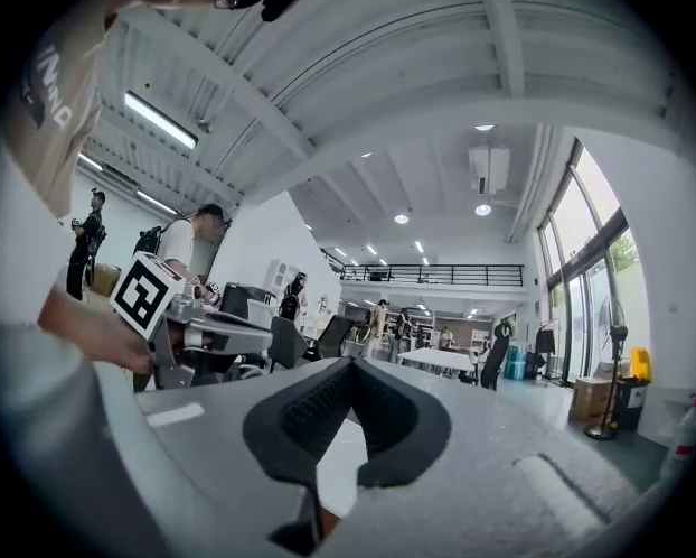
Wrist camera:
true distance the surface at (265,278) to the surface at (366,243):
4.9 m
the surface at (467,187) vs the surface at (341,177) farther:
the surface at (341,177)
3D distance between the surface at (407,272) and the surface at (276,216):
5.1 m
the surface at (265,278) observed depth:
3.3 m
